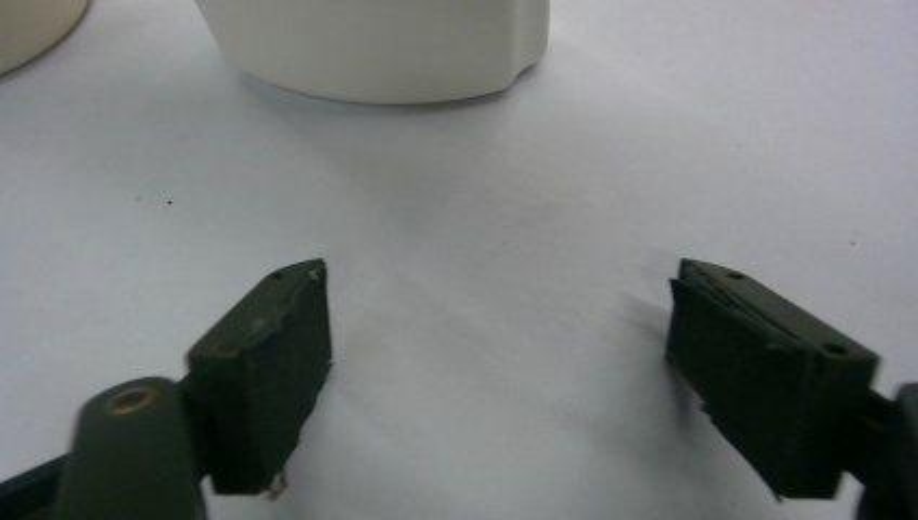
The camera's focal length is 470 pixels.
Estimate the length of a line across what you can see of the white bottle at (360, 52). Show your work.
True size ≈ 9.2 cm
Endpoints: (224, 52), (542, 52)
Size in the image = 542 - 224 = 318 px
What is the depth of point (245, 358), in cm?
6.2
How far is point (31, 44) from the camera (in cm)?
14.9
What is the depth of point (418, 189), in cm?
12.6
